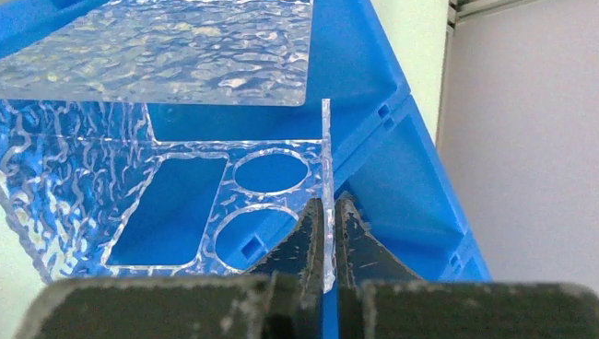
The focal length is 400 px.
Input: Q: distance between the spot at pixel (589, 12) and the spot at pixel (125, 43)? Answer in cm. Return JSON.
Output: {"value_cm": 54.5}
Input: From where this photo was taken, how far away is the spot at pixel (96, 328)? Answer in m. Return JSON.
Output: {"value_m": 0.033}
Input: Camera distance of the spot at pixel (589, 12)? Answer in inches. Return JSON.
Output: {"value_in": 17.9}
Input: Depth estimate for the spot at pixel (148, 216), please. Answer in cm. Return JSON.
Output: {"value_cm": 28.8}
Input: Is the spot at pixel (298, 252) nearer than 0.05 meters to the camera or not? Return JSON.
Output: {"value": false}
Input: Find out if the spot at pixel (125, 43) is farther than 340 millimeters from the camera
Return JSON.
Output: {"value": false}
